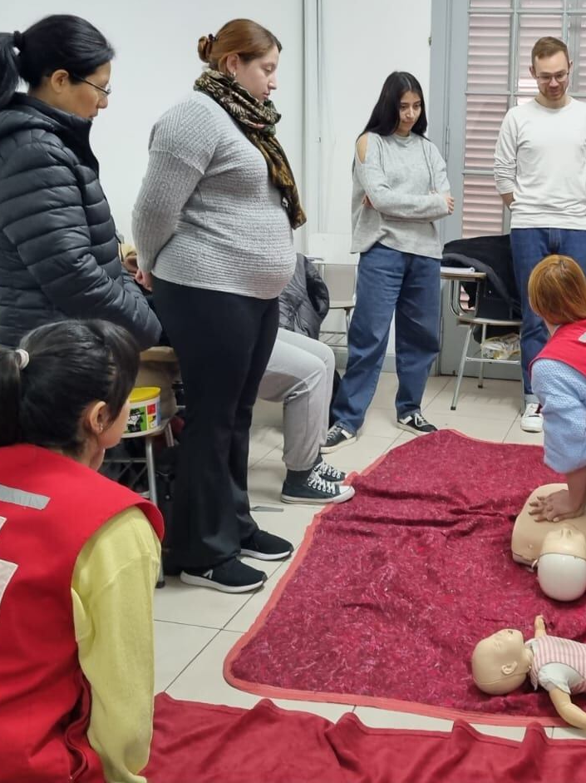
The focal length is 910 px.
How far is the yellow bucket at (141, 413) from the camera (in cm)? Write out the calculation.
Edge pixels: (143, 386), (143, 433)
True size: about 12.9 cm
Size in pixels = 433 - 386 = 47 px
Distance from the camera = focal length * true size / size in pixels = 910 * 12.9 / 47 = 249.8 cm
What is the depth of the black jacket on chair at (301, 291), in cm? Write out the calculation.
Edge pixels: (311, 260), (287, 330)
True size: about 31.4 cm
Size in pixels = sqrt((311 - 287)^2 + (330 - 260)^2) = 74 px
Distance from the camera = focal length * true size / size in pixels = 910 * 31.4 / 74 = 386.1 cm
